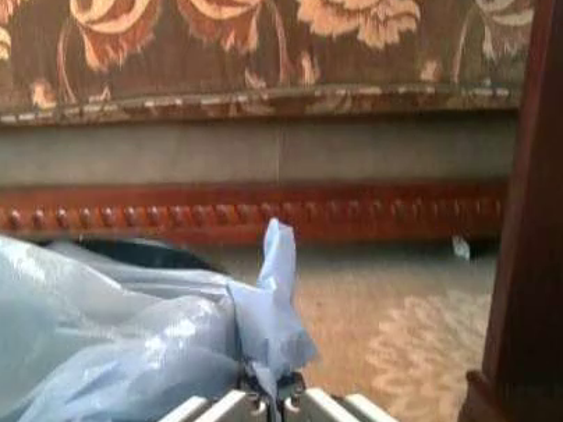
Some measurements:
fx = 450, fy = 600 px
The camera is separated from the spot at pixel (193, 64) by 665 mm.
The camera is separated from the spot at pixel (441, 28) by 717 mm.
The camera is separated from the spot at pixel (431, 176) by 865 mm.
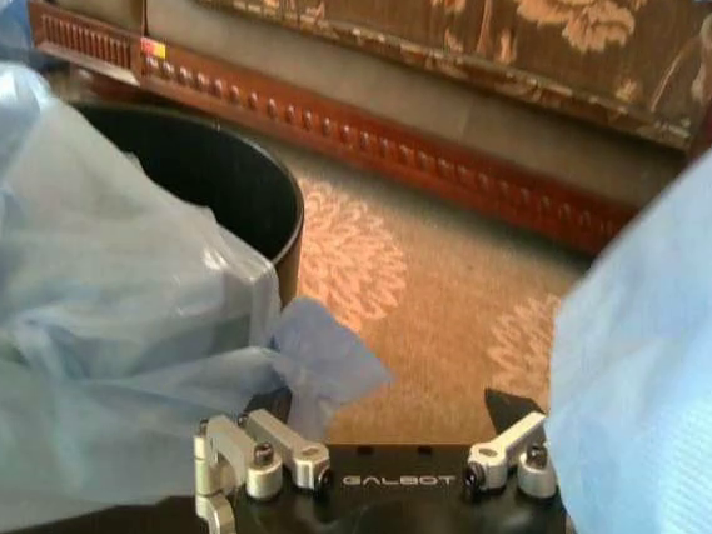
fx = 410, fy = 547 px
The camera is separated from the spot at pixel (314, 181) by 927 mm.
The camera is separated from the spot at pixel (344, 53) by 768 mm.
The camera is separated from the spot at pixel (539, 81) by 625 mm.
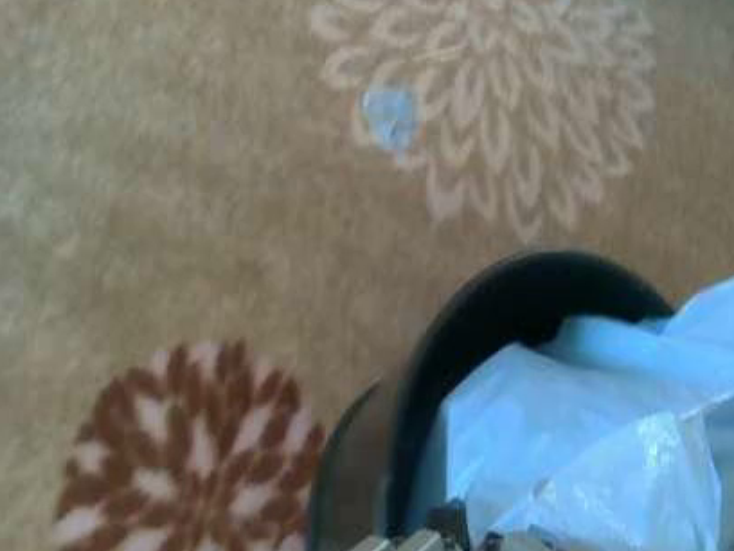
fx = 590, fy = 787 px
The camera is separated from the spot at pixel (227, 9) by 607 mm.
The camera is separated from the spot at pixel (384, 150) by 605 mm.
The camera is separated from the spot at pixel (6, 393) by 473 mm.
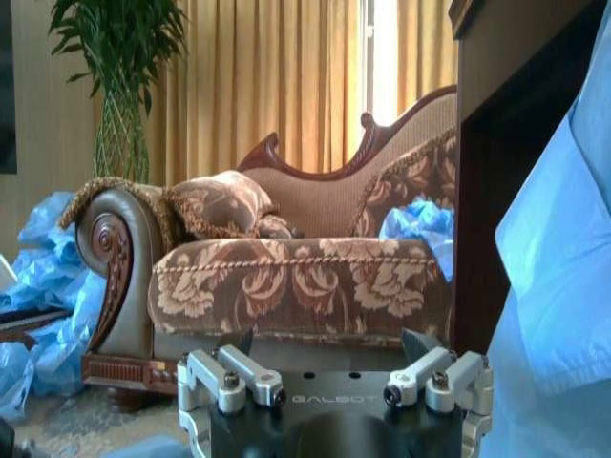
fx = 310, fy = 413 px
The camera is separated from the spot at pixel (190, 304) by 941 mm.
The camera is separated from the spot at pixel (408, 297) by 846 mm.
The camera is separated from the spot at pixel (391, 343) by 847 mm.
